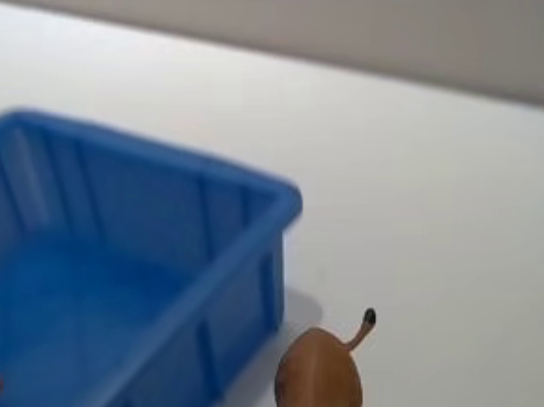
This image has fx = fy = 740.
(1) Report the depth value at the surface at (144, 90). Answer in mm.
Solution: Maybe 556 millimetres.
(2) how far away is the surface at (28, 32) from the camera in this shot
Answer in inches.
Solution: The depth is 25.5 inches.
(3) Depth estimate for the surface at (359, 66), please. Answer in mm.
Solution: Roughly 565 millimetres from the viewpoint.
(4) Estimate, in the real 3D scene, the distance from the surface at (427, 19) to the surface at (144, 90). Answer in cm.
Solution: Around 20.9 centimetres, point to point.
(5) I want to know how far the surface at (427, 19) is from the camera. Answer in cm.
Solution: Somewhere near 51.9 centimetres.
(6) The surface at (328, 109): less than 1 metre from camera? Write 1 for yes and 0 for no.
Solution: 1
